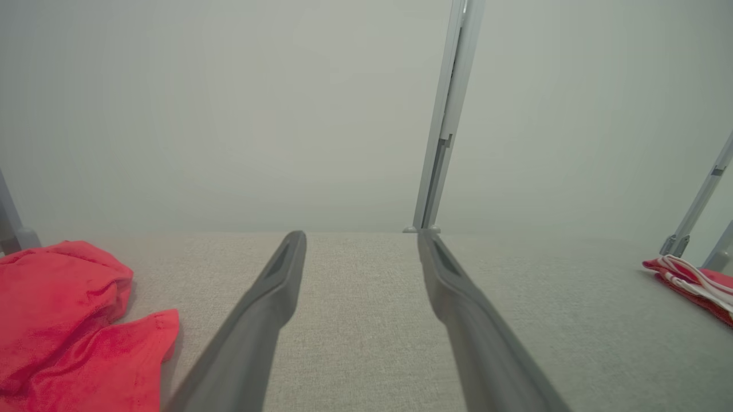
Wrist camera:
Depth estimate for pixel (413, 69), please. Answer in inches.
Its depth is about 24.8 in.
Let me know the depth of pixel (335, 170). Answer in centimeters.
Looks like 69.2 cm.
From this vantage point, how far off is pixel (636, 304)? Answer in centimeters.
It's roughly 33.4 cm from the lens.
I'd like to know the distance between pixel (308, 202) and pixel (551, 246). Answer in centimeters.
That's roughly 52.6 cm.
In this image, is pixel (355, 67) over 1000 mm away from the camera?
No
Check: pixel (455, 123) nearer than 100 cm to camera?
Yes
